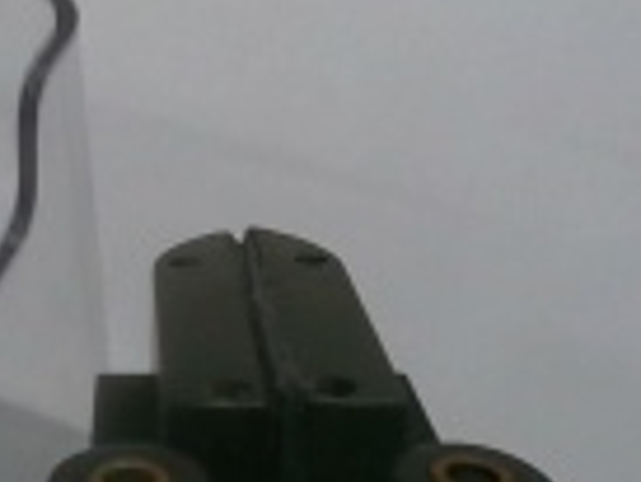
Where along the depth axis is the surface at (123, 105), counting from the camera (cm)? 23.0 centimetres
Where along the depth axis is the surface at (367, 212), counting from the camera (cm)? 22.0 centimetres
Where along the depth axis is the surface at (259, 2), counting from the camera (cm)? 25.5 centimetres
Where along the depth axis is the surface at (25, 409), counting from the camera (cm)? 18.3 centimetres
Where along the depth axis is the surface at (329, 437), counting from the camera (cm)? 7.9 centimetres
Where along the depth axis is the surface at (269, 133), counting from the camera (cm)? 23.0 centimetres
